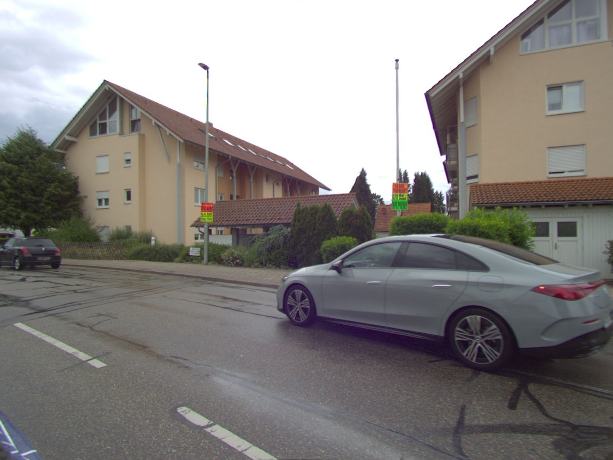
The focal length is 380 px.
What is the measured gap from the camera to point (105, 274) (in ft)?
48.3

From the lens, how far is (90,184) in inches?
1208

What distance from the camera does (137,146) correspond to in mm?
28849

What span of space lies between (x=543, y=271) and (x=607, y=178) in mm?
13275

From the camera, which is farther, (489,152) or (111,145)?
(111,145)

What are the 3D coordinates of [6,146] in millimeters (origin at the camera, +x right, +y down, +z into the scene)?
(-21961, -5923, 27570)

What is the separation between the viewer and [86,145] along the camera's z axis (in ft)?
101

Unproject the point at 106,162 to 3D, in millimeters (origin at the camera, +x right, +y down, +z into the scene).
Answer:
(-15907, -5231, 30090)

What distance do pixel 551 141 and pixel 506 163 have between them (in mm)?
1988

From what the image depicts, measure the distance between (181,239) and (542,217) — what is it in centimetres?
2269

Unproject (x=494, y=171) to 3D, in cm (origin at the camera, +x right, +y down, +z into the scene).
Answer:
(888, -267, 1818)

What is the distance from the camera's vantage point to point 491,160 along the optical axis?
59.8 feet

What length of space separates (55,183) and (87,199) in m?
3.00

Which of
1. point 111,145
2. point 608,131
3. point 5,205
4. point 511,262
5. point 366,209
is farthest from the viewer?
point 111,145

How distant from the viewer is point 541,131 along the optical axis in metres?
17.5

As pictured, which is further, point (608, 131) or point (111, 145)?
point (111, 145)

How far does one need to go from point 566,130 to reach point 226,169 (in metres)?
25.5

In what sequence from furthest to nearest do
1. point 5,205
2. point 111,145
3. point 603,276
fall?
point 111,145, point 5,205, point 603,276

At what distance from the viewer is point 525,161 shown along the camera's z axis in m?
17.7

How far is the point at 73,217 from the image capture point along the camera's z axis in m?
27.3

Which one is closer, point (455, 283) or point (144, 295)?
point (455, 283)

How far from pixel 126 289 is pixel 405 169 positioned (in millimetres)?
73405

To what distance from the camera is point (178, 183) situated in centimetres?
2743
